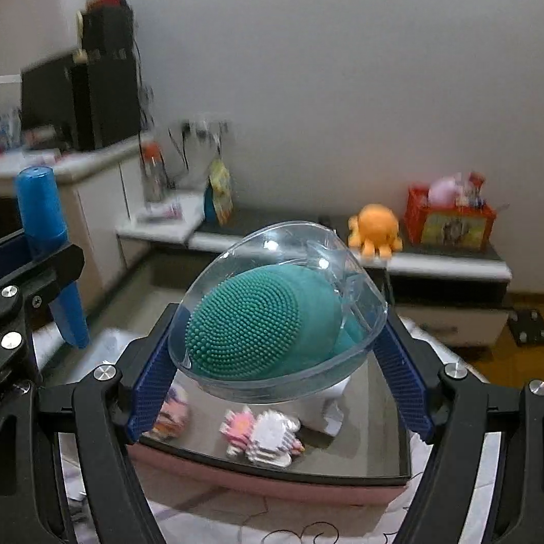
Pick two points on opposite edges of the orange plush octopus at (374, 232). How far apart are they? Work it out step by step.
True size ~ 17.6 cm
Edges: (348, 232), (400, 232)
Size in pixels = 400 - 348 = 52 px
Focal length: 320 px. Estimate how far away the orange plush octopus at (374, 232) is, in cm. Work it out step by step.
Depth = focal length * true size / size in pixels = 320 * 17.6 / 52 = 108.3 cm
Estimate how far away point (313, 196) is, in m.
1.290
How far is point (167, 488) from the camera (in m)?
0.157
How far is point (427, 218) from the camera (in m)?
1.020
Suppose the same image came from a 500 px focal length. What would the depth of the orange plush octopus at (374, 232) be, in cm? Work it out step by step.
Depth = focal length * true size / size in pixels = 500 * 17.6 / 52 = 169.2 cm
